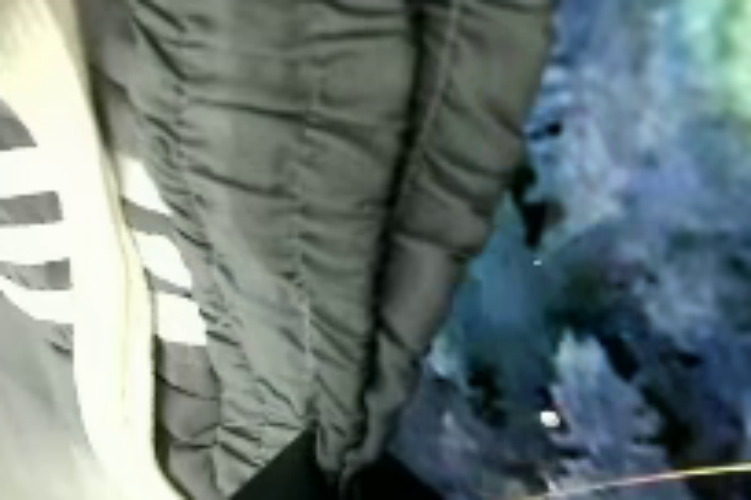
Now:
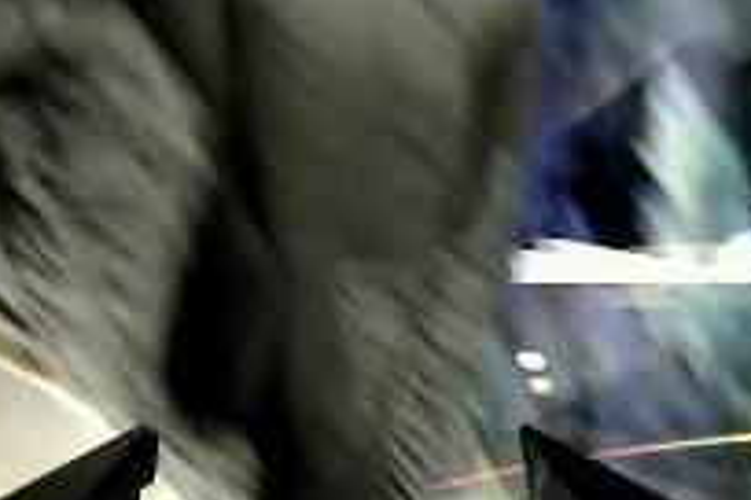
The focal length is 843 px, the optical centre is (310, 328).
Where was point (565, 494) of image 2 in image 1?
on the gripper
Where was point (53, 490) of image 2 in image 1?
on the gripper
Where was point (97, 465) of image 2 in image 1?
on the gripper
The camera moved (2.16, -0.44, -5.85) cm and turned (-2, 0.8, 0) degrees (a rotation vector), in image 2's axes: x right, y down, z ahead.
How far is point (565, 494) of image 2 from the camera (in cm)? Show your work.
Match in image 1: it moves with the camera, so can't triangulate
Depth ~ 13.9 cm
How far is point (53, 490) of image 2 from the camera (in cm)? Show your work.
Match in image 1: it moves with the camera, so can't triangulate
Depth ~ 13.2 cm
